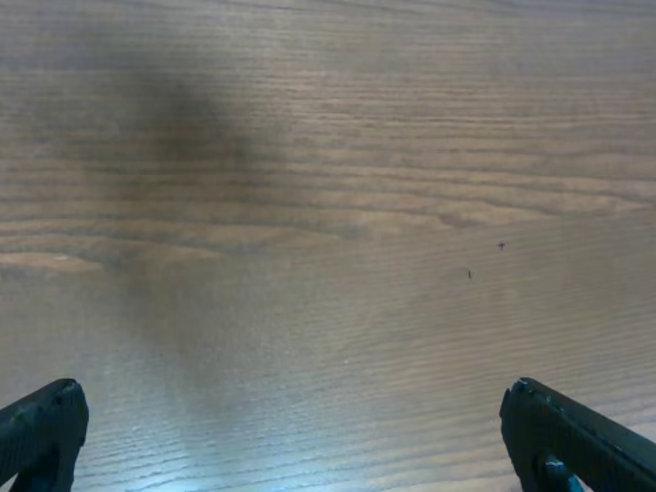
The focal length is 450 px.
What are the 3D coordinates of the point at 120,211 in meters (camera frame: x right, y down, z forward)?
(-0.136, -0.023, 0.282)

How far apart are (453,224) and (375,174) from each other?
0.072m

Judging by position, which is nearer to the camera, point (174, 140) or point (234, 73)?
point (174, 140)

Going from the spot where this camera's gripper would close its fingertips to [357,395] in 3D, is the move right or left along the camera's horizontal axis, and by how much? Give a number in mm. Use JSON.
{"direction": "right", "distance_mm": 27}

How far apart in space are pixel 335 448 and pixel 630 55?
458 mm

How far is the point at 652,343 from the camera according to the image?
37.6 centimetres

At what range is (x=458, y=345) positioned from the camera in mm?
328

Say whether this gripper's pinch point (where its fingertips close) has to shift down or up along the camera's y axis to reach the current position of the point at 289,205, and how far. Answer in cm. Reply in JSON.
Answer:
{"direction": "up", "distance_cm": 6.2}

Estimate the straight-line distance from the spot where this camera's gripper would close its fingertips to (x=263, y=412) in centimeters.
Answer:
20.1

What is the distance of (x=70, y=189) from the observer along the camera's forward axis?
0.907ft

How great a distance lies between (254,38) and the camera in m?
0.339

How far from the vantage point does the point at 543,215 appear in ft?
1.231

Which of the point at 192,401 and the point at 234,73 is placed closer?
the point at 192,401

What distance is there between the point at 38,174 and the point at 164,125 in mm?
87

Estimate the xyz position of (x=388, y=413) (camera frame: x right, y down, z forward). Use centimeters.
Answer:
(4.0, 11.3, 30.2)

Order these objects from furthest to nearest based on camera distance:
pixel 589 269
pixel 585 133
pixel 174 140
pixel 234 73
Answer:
pixel 585 133 → pixel 589 269 → pixel 234 73 → pixel 174 140

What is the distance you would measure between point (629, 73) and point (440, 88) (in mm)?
208

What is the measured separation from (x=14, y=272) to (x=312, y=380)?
198 mm

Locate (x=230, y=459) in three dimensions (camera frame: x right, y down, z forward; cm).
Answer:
(-6.0, 13.1, 26.8)

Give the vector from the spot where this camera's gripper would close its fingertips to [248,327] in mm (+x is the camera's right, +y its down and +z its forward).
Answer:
(-45, 20, 194)

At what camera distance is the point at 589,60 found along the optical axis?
0.432m

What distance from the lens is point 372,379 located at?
30.4 centimetres

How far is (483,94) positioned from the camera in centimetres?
38.7

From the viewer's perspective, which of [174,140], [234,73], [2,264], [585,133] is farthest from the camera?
[585,133]

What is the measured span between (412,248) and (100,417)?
0.235m

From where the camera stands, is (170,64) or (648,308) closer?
(170,64)

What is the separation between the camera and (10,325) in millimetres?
250
